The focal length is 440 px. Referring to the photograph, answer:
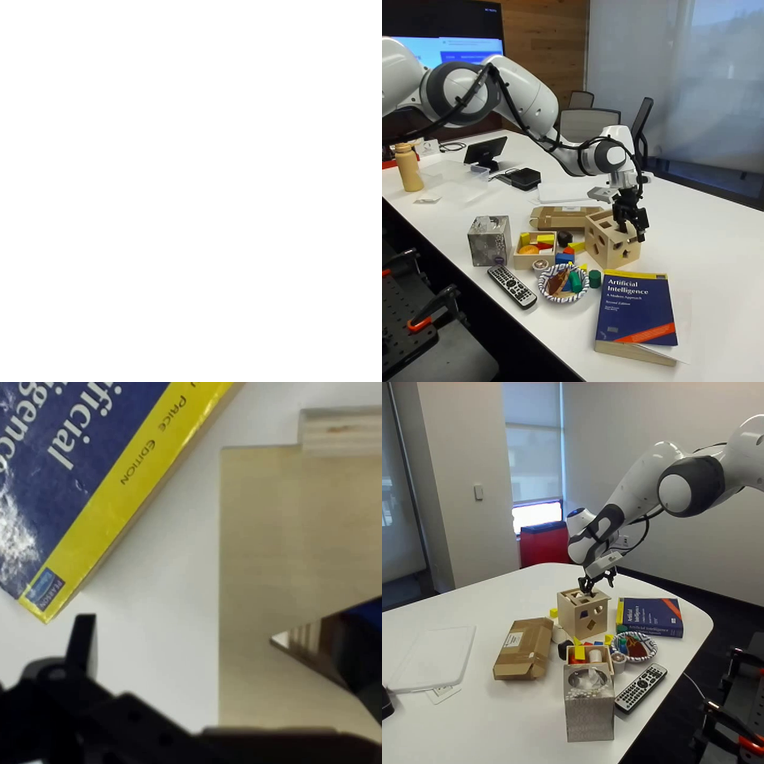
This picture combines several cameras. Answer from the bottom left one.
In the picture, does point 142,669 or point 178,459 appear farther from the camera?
point 142,669

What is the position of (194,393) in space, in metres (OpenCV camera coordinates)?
(0.001, -0.086, 0.216)

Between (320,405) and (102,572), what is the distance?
0.164m

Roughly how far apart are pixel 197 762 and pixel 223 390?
0.181m

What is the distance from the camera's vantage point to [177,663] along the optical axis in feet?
1.019

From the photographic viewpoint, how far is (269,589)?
168 mm

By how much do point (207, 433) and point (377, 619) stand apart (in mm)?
145

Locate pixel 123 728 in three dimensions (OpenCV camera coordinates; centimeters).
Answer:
(-1.3, 3.1, 8.7)

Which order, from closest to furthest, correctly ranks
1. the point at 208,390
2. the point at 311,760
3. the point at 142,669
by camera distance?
the point at 311,760 < the point at 208,390 < the point at 142,669

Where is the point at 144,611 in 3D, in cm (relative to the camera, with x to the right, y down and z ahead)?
(-3.2, 2.7, 30.2)

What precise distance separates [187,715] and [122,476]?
18.2 cm

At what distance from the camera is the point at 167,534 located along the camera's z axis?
28.2 centimetres

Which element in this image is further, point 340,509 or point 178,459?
point 178,459

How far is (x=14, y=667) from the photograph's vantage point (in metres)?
0.343

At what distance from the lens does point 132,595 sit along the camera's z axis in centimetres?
30.0

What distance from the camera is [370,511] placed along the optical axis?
6.17 inches

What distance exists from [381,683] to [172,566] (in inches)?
6.58

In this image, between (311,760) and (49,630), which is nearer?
(311,760)

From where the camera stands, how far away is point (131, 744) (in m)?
0.083

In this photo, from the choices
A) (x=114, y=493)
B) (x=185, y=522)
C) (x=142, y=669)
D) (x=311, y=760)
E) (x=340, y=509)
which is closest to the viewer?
(x=311, y=760)

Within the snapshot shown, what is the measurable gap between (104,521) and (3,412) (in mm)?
81

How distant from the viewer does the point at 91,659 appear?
0.425 ft

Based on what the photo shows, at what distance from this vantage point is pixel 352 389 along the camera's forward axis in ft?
0.781
